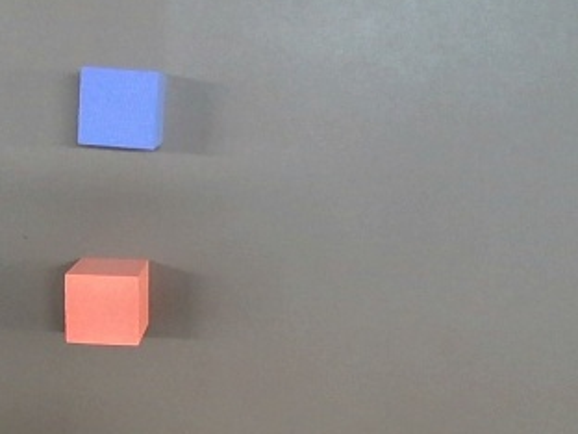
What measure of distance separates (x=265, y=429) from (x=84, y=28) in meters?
0.40

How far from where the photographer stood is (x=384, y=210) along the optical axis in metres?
0.64

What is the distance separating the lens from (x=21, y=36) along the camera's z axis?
598mm

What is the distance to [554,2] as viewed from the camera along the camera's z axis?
0.61 metres

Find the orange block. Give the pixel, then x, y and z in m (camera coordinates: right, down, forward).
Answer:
(106, 303), at (-0.151, 0.071, 0.581)

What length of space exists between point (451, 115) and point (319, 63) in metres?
0.12

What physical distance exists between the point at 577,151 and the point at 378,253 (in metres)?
0.19

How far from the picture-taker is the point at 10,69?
1.978ft

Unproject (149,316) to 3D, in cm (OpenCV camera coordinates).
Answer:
(-12.9, 9.1, 64.8)

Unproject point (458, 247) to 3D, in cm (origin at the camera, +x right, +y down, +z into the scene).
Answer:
(14.9, 2.8, 65.0)

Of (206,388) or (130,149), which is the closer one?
(130,149)

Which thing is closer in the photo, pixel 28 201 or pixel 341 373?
pixel 28 201

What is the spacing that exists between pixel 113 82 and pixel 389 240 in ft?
0.90

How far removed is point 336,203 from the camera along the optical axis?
25.12 inches

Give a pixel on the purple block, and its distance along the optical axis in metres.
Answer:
(119, 108), 0.555 metres

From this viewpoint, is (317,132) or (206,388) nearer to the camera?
(317,132)

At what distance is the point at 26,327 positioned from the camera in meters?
0.65

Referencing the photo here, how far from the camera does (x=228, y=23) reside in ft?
1.98

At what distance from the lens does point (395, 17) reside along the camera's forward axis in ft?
2.00
